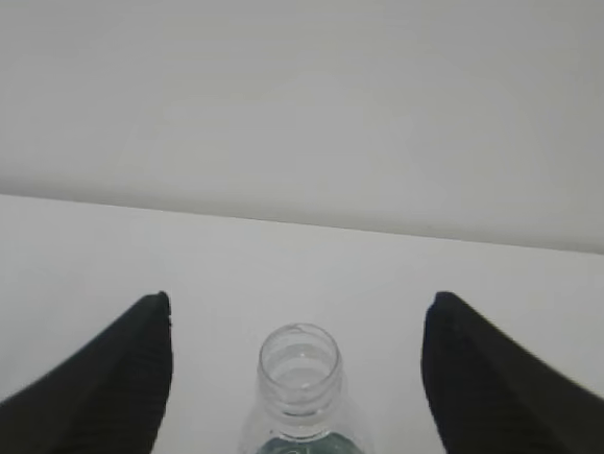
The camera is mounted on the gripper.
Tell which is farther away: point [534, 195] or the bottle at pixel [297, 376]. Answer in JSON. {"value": "point [534, 195]"}
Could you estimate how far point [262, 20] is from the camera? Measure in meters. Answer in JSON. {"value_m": 0.381}
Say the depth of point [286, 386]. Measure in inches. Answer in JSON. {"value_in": 6.9}
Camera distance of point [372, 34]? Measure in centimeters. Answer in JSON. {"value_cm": 37.2}
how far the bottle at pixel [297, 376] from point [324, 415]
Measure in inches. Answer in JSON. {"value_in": 0.8}
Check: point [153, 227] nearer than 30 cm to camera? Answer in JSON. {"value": false}
